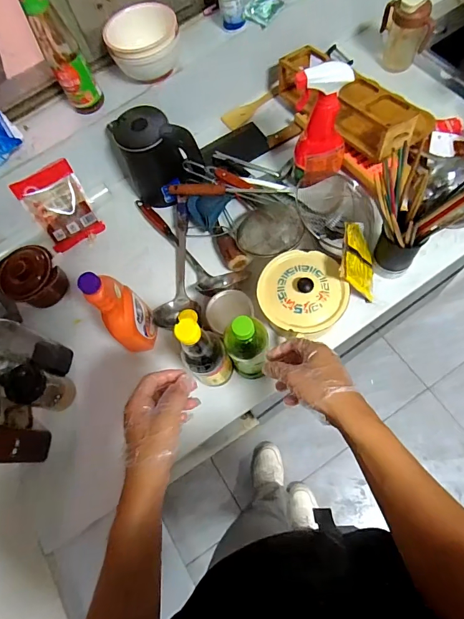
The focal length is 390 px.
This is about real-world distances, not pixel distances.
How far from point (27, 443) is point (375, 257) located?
0.69 m

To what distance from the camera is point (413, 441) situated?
138.4 centimetres

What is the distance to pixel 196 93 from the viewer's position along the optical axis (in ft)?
2.75

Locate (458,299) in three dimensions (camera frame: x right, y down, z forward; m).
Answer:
(0.881, -0.038, 1.505)

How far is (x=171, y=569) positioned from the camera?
123.1cm

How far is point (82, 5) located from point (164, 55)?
0.17m

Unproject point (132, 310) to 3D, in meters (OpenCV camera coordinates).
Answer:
(-0.169, 0.002, 0.653)

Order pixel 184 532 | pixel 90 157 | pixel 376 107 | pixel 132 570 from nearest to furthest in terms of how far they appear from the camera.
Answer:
pixel 132 570
pixel 376 107
pixel 90 157
pixel 184 532

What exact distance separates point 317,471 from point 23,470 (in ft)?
3.39

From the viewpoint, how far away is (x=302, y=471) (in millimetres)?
1405

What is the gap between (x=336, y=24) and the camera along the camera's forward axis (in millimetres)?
952

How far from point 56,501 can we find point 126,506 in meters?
0.38

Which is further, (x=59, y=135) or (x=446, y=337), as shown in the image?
(x=446, y=337)

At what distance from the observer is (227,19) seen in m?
0.79

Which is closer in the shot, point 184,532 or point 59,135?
point 59,135

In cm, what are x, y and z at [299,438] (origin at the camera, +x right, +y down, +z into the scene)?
(24.8, 47.6, 142.9)

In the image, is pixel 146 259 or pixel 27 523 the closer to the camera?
pixel 27 523

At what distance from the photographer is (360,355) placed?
1472mm

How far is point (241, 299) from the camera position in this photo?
0.67 metres

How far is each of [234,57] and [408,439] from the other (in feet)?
4.31

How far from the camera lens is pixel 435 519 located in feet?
1.14

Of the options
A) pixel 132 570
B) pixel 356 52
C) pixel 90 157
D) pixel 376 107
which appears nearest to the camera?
pixel 132 570

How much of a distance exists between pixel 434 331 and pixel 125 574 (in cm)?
142.2
